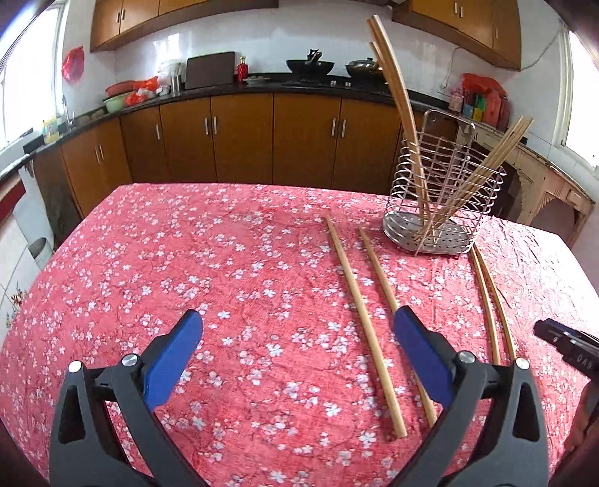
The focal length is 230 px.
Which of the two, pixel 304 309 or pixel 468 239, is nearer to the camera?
pixel 304 309

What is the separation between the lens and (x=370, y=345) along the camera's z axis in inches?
6.63

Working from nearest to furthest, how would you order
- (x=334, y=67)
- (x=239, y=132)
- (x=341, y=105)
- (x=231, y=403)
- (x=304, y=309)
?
(x=231, y=403) → (x=304, y=309) → (x=341, y=105) → (x=239, y=132) → (x=334, y=67)

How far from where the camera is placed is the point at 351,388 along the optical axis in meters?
0.143

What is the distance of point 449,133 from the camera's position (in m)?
1.121

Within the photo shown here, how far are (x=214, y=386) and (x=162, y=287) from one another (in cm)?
11.6

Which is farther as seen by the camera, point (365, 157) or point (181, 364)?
point (365, 157)

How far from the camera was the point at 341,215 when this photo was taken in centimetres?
31.3

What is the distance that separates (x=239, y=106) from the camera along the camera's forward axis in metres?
1.122

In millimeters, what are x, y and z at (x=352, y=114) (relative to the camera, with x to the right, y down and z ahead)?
(301, -728, 1138)

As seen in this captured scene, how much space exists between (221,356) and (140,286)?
11.9 centimetres

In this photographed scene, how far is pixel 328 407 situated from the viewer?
13.1 centimetres

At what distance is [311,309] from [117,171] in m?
1.756

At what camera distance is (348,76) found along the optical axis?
1.396 meters

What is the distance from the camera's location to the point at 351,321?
0.189m

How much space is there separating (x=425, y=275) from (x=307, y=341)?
155 millimetres

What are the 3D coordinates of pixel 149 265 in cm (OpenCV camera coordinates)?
(-16.8, 2.5, 22.0)

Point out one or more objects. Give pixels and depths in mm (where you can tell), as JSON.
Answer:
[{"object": "red floral tablecloth", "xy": [187, 262], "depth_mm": 230}, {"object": "wire utensil holder", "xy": [443, 195]}]
